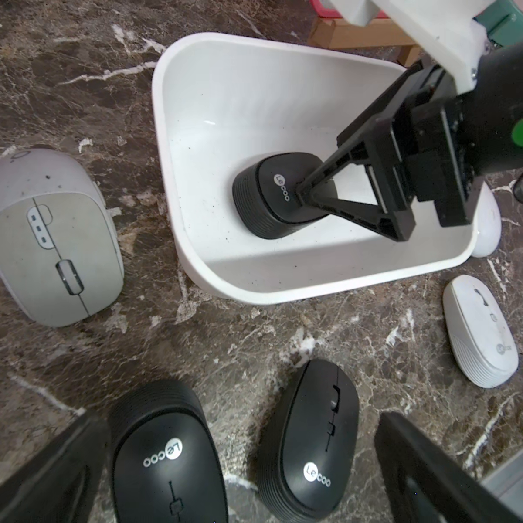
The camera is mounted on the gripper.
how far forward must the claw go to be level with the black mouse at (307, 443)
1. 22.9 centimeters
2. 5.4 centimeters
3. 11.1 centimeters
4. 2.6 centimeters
2. 5.4 centimeters

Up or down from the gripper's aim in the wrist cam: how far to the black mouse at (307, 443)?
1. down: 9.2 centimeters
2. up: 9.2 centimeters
1. down: 9.2 centimeters

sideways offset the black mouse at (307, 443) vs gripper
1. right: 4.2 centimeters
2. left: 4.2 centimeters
1. right: 4.2 centimeters

